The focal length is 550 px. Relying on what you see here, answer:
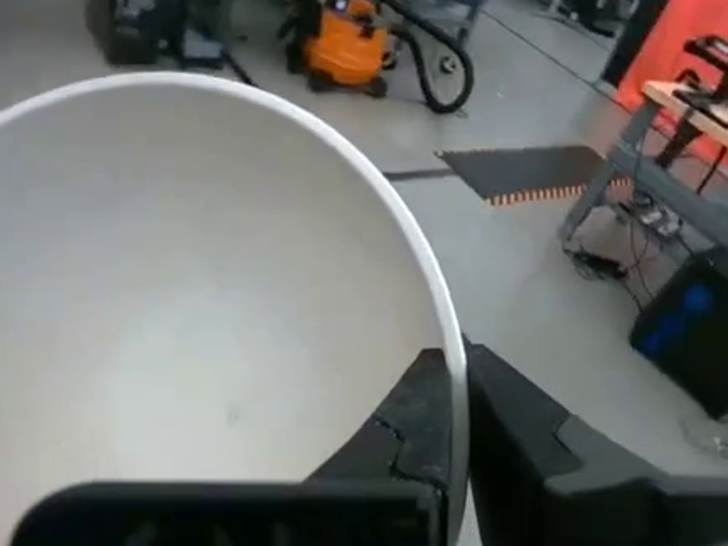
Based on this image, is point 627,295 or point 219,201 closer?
point 219,201

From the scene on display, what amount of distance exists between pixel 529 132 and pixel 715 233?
177.8 cm

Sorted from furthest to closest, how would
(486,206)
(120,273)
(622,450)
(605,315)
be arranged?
(486,206) → (605,315) → (120,273) → (622,450)

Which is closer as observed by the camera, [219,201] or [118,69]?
[219,201]

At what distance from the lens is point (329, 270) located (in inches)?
5.75

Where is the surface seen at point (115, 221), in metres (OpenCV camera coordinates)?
(-0.070, -0.014, 0.156)

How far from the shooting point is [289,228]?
0.489ft

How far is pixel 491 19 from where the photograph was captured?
554.9cm

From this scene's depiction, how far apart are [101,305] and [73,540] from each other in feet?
0.45

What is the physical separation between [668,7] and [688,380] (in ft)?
11.96

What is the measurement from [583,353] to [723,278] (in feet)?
1.87

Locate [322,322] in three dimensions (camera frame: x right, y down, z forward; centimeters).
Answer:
(-1.1, 1.4, 15.1)

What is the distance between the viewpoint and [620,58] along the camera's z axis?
15.719ft

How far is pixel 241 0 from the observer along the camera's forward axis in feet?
12.78

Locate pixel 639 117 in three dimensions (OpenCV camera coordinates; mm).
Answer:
(1215, -687, 2323)

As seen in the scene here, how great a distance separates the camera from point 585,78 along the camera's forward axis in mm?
4984

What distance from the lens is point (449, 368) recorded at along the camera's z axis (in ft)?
0.31

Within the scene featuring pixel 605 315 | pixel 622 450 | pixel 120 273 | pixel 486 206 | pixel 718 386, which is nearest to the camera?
pixel 622 450

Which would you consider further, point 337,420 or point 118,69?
point 118,69

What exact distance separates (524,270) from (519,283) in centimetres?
11.8

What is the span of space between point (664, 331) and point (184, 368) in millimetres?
2341

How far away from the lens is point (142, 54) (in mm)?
2824

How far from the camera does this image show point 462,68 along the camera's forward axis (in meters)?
3.51
